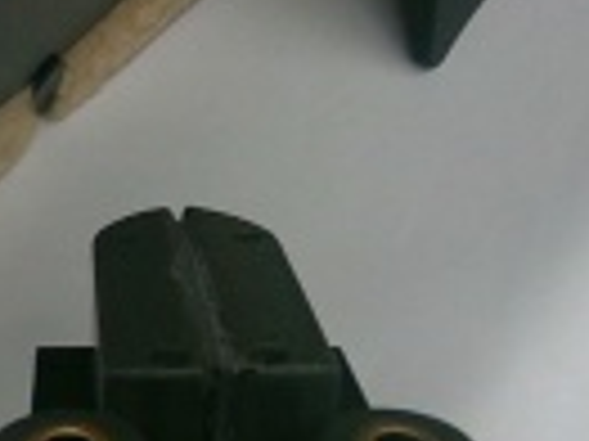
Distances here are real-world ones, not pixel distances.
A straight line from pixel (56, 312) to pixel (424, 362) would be 6.4 centimetres long.
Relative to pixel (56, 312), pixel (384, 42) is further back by 4.7 centimetres.
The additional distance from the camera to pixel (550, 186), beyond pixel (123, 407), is 11.5 centimetres.
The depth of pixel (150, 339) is 9.0 centimetres.
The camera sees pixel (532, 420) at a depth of 17.3 centimetres.
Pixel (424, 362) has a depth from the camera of 17.4 centimetres.
